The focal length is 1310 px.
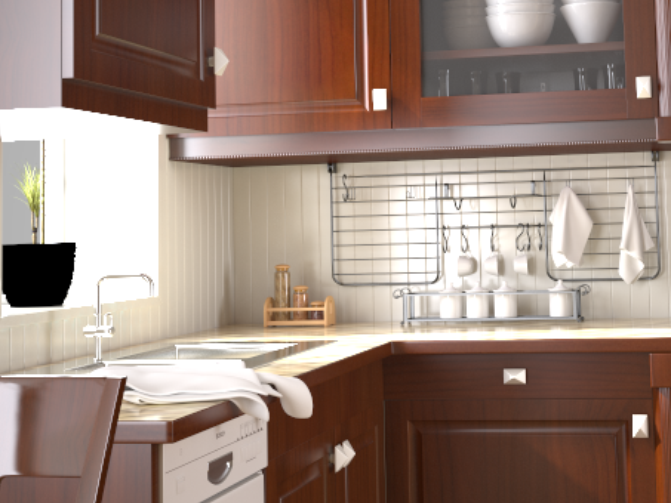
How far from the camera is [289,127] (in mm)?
3261

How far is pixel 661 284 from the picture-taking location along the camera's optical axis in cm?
345

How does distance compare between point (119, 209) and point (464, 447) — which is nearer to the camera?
point (464, 447)

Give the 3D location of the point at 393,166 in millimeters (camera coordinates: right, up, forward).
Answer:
(161, 237, 3661)

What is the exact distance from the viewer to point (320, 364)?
8.37ft

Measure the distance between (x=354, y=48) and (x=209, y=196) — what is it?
66 cm

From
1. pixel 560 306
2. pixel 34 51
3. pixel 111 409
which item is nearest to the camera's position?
pixel 111 409

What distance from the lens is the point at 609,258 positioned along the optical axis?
11.5ft

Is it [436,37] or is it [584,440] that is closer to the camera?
[584,440]

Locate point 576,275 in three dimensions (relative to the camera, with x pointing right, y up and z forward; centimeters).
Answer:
(65, -7, 352)

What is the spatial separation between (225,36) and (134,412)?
1535 millimetres

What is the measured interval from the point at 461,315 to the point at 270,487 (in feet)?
4.17

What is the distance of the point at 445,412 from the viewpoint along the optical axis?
304cm

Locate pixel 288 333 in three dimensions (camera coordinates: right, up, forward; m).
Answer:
(-0.12, -0.20, 3.36)

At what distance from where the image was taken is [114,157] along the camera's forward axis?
10.9 ft

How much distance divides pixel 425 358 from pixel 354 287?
68cm

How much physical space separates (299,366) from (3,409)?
4.21 feet

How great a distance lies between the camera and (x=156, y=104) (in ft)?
7.37

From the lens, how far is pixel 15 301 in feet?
9.68

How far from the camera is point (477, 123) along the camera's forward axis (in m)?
3.12

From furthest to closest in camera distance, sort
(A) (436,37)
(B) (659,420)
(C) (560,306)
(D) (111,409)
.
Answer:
(C) (560,306) → (A) (436,37) → (B) (659,420) → (D) (111,409)

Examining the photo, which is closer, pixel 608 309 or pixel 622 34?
pixel 622 34

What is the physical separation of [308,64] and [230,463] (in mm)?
1351
